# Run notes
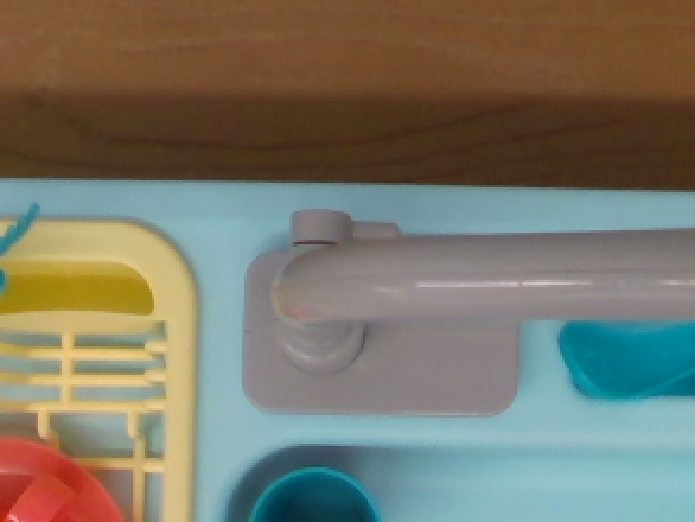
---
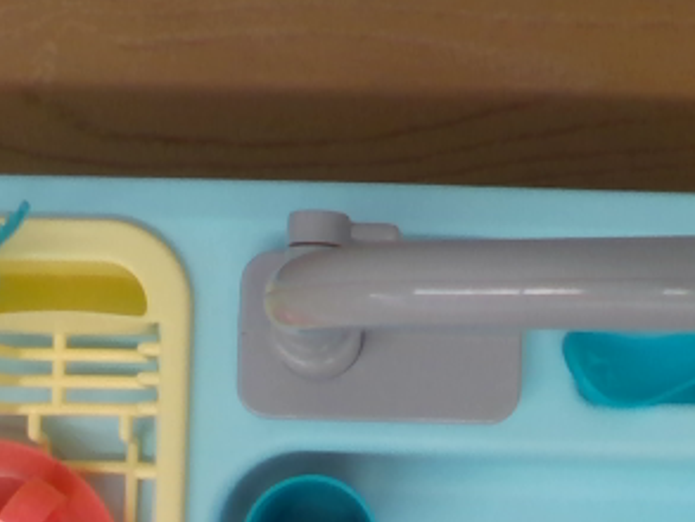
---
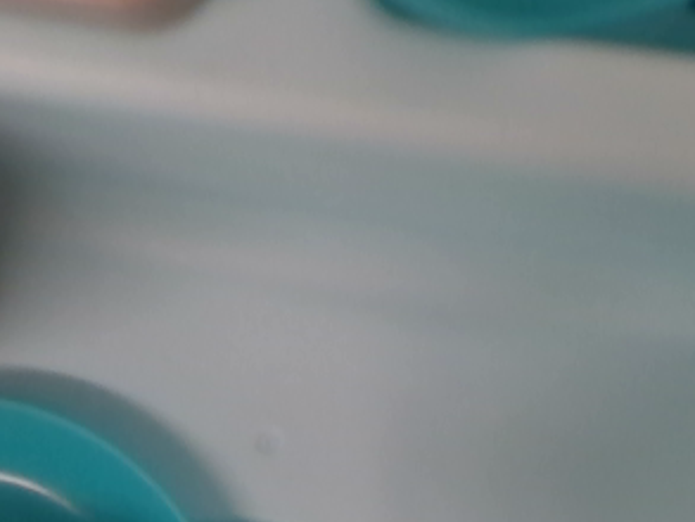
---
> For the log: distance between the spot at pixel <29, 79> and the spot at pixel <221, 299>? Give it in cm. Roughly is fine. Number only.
7
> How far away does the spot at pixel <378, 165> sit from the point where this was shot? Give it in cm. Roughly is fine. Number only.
19
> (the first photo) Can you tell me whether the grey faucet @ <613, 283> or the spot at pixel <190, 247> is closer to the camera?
grey faucet @ <613, 283>
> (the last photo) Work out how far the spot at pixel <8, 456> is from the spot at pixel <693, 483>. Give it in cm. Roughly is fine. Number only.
11
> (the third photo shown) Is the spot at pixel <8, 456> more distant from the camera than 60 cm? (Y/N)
N
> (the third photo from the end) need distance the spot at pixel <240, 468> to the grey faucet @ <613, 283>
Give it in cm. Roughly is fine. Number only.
20
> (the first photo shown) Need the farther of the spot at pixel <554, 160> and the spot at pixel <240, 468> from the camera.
spot at pixel <554, 160>
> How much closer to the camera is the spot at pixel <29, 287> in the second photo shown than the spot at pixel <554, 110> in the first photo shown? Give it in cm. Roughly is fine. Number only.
11
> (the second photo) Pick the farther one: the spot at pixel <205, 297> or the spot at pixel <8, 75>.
spot at pixel <8, 75>
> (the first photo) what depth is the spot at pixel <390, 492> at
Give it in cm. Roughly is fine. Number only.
51
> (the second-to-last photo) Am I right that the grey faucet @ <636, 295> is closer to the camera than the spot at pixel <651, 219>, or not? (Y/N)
Y
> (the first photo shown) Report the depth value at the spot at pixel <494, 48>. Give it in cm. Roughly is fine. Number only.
57
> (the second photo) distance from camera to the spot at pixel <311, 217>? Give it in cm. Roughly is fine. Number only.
39
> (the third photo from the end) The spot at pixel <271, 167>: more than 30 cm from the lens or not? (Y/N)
Y
